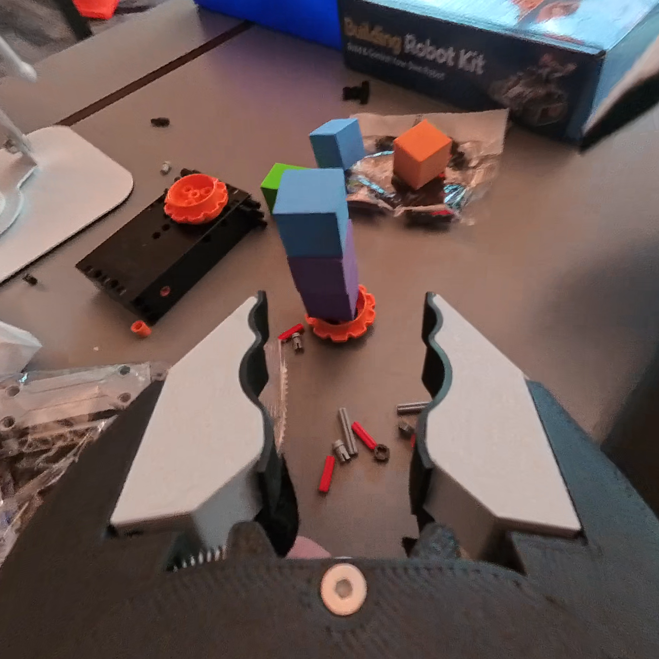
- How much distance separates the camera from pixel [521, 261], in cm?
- ~22.0 cm.
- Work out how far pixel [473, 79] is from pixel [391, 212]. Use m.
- ~0.139 m.
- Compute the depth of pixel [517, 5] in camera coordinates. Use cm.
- ~26.1 cm.
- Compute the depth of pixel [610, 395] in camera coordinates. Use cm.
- ~17.2 cm.
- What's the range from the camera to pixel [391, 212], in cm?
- ~24.7 cm.
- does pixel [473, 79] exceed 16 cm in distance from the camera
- Yes.
